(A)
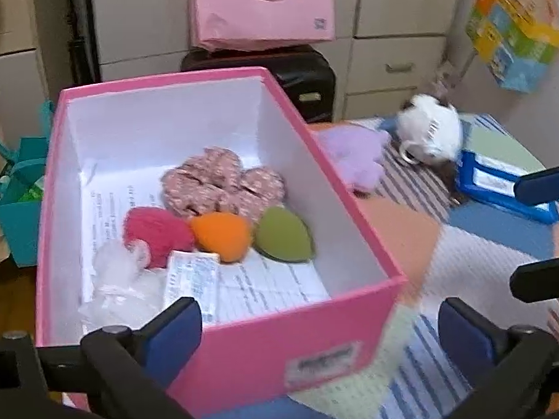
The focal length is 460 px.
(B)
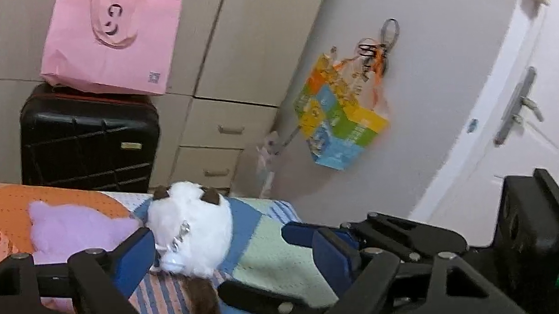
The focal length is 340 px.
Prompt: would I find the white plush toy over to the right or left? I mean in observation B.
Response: left

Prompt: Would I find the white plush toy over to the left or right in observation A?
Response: right

